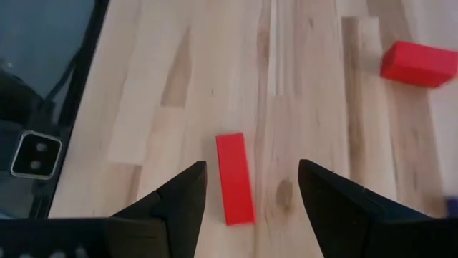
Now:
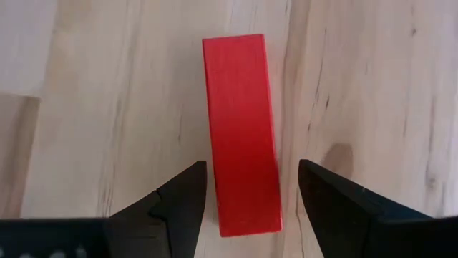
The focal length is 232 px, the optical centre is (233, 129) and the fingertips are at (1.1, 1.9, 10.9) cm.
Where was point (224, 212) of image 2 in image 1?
[226, 212]
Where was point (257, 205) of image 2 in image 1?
[242, 208]
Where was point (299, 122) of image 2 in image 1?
[264, 169]
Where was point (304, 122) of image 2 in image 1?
[266, 168]
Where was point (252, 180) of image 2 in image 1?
[239, 196]
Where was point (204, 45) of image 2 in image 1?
[216, 138]
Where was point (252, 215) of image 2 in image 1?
[239, 213]
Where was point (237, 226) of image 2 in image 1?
[234, 219]
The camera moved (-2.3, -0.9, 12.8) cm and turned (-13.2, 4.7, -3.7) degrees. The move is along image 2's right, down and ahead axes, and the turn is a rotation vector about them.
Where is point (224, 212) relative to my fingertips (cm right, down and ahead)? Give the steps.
Match in image 1: (226, 212)
Lens distortion: small
Without the rotation = (226, 212) rotated by (13.2, -4.7, 3.7) degrees = (204, 155)
Disparity in y = 155 - 212 = -57 px
Pixels from centre = 155 - 129 = 26 px
Depth = (focal length * move down - pixels from centre * move ahead) / disparity = (232 * (-0.9) - 26 * 12.8) / (-57) = (-208.8 - 332.8) / (-57) = -541.6 / (-57) = 9.5 cm
Right of the camera = (x - centre x) * depth / focal length = (224 - 233) * 9.5 / 232 = -0.4 cm
Down from the camera = (y - centre y) * depth / focal length = (212 - 129) * 9.5 / 232 = 3.4 cm
Offset = (right, down, depth) - fingertips = (-0.4, 3.4, 9.5) - (1.1, 1.9, 10.9) = (-1.5, 1.5, -1.4) cm
Would the fingertips close on that exact spot? yes
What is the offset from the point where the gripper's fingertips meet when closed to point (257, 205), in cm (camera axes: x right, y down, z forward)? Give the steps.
Match in image 1: (242, 208)
Lens distortion: small
Without the rotation = (242, 208) rotated by (13.2, -4.7, 3.7) degrees = (220, 152)
Disparity in y = 152 - 205 = -53 px
Pixels from centre = 152 - 129 = 23 px
Depth = (focal length * move down - pixels from centre * move ahead) / disparity = (232 * (-0.9) - 23 * 12.8) / (-53) = (-208.8 - 294.4) / (-53) = -503.2 / (-53) = 9.5 cm
Right of the camera = (x - centre x) * depth / focal length = (257 - 233) * 9.5 / 232 = 1.0 cm
Down from the camera = (y - centre y) * depth / focal length = (205 - 129) * 9.5 / 232 = 3.1 cm
Offset = (right, down, depth) - fingertips = (1.0, 3.1, 9.5) - (1.1, 1.9, 10.9) = (-0.1, 1.2, -1.4) cm
Would the fingertips close on that exact spot? yes
